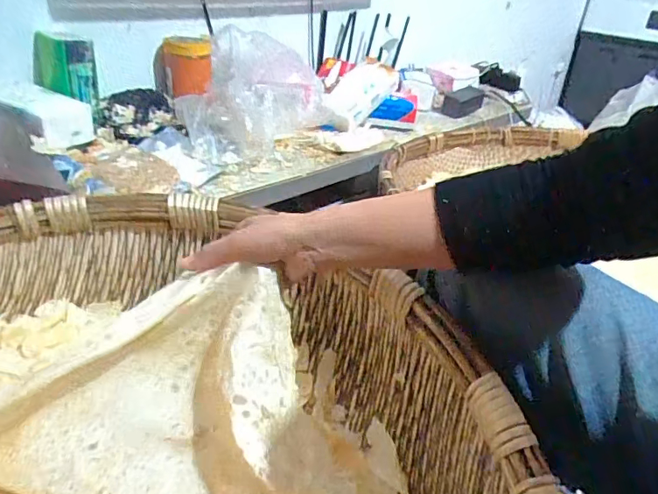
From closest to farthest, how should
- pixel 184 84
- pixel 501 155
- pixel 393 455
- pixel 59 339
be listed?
pixel 393 455, pixel 59 339, pixel 184 84, pixel 501 155

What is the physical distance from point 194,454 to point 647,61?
7.241ft

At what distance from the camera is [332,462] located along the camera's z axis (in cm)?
47.6

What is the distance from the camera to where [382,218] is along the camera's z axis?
17.05 inches

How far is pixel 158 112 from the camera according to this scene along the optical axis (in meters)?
0.882

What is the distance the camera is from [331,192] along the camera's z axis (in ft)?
3.035

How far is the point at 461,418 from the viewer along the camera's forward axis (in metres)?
0.440

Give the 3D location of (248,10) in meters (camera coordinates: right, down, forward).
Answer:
(-0.165, -0.487, 1.014)

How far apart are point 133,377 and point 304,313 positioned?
0.215 meters

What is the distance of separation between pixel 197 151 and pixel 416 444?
0.547m

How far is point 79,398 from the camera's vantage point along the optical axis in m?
0.447

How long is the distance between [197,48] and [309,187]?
13.07 inches

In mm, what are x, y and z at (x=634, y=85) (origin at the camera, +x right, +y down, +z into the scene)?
(1087, -574, 1746)

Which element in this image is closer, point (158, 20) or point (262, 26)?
point (158, 20)

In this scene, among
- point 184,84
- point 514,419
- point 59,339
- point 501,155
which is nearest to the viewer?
point 514,419

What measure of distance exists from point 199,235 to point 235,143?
295 millimetres

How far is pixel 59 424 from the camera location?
438 mm

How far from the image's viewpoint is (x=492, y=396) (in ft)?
1.296

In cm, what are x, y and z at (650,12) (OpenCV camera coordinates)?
(120.0, -87.3, 183.2)

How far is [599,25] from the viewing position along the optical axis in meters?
2.070

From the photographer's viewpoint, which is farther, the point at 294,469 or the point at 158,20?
the point at 158,20

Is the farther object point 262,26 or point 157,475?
point 262,26

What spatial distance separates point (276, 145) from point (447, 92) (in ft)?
1.862
